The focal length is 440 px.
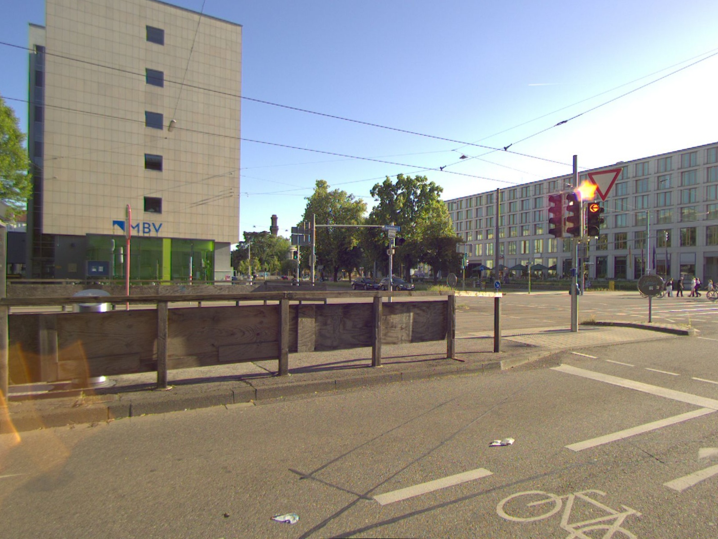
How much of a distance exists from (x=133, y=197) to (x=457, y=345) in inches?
1354

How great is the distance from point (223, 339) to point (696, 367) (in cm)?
741

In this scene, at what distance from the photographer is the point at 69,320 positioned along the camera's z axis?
4.72 m

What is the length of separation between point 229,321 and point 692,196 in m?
88.6

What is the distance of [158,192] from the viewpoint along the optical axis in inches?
1440

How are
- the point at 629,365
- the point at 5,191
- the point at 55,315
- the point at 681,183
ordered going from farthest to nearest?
1. the point at 681,183
2. the point at 5,191
3. the point at 629,365
4. the point at 55,315

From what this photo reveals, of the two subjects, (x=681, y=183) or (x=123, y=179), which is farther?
(x=681, y=183)

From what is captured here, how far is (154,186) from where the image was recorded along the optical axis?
3645cm

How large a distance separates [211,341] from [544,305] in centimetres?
1861

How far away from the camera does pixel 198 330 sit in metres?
5.34

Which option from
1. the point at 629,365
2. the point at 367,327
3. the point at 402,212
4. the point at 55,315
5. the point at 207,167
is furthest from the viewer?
the point at 402,212

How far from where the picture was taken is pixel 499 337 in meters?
9.57

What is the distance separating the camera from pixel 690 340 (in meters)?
9.78

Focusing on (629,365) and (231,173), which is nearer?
(629,365)

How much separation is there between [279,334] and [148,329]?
1507mm

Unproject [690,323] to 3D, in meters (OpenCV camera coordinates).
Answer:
(9.98, 1.56, 12.93)

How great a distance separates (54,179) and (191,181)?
31.0 feet

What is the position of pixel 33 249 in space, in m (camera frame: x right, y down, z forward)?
(-31.62, -1.82, 44.12)

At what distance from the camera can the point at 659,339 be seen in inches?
388

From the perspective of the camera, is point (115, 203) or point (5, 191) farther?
point (115, 203)

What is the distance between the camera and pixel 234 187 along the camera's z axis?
39425mm

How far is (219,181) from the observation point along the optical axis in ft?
127

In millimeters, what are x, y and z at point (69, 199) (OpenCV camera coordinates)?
(-21558, -5036, 33745)
